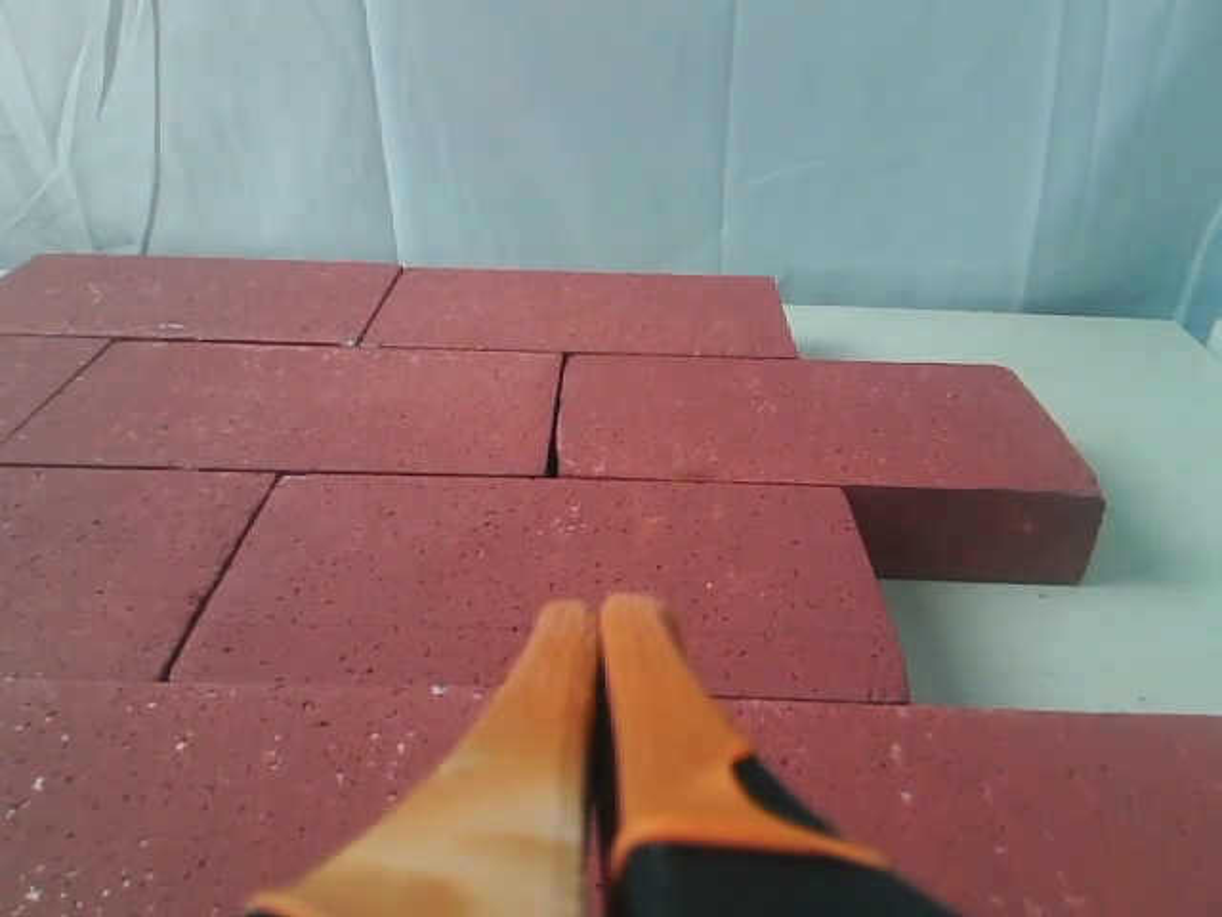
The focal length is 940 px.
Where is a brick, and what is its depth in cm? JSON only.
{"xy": [965, 482], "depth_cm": 40.3}
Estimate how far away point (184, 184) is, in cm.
70.6
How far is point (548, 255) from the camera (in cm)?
71.1
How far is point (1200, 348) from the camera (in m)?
0.633
